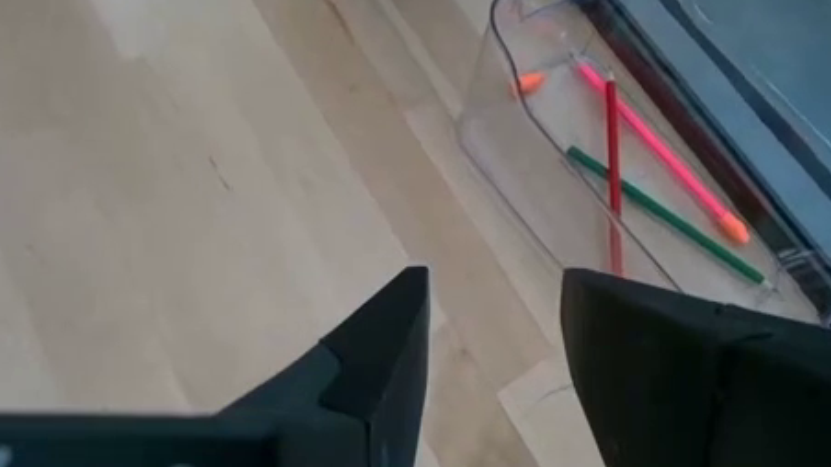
Sweeping upward from the bottom border of the picture, would the green stick @ (591,162) be reached before the red stick @ (611,85)? yes
Trimming the image from the top edge downward, which of the red stick @ (611,85) or the green stick @ (591,162) stays visible longer? the green stick
If the camera had to face the green stick @ (591,162) squarely, which way would it rotate, left or right? right
To push the red stick @ (611,85) away from the gripper, which side of it should your hand go on, right or left, as seen from the camera? left
